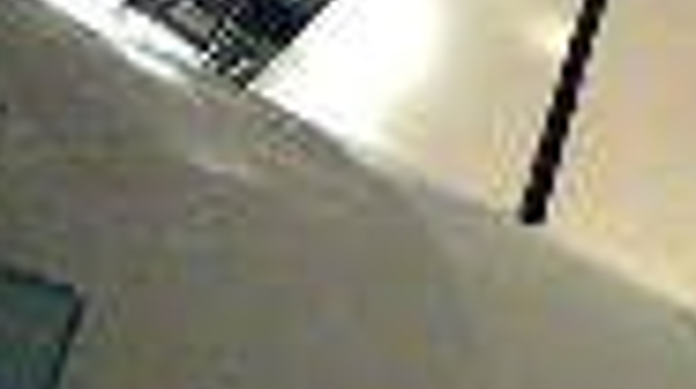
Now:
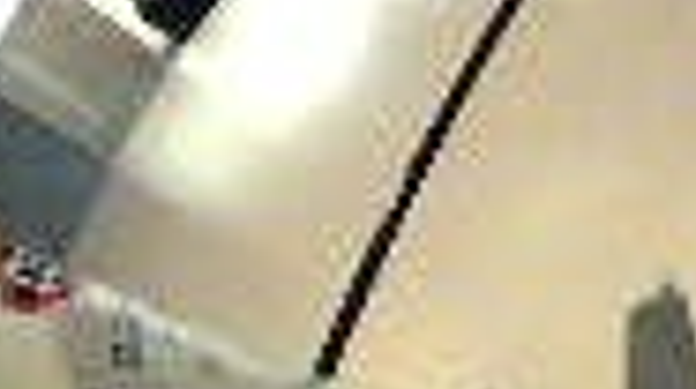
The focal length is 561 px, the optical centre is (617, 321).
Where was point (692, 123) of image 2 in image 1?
out of view
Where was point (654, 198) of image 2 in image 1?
out of view
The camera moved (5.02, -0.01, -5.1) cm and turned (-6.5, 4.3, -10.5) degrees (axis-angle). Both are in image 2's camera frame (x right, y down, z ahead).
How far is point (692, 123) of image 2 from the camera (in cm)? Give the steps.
Match in image 1: out of view, so can't triangulate
Depth ≈ 16.8 cm
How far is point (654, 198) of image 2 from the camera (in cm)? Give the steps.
Match in image 1: out of view, so can't triangulate
Depth ≈ 16.3 cm
